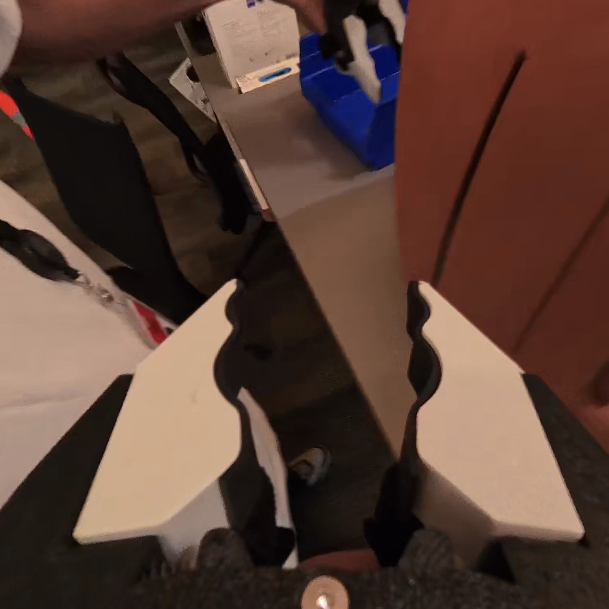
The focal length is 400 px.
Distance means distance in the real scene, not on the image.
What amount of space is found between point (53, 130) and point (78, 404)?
38.98 inches

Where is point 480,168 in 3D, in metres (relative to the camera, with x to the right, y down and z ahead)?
(0.113, -0.086, 0.252)

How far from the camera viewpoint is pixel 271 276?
1846 mm

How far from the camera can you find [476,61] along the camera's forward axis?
24.0 cm

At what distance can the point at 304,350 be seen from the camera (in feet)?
5.285

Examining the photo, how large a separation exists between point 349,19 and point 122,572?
0.531 m

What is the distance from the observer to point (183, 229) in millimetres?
2134

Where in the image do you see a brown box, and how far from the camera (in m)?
(579, 158), 0.193 m

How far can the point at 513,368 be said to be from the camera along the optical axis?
0.089 meters

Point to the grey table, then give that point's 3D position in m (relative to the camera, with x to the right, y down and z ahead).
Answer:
(309, 158), at (0.012, -0.214, 0.609)

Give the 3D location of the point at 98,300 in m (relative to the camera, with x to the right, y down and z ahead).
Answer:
(-0.131, -0.001, 0.272)

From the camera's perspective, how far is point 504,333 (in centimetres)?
29.5

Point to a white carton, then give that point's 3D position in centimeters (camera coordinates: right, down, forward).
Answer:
(252, 39), at (-13.8, -75.9, 121.5)

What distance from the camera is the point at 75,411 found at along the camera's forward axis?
20.8 cm

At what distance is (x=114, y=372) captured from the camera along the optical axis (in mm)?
243
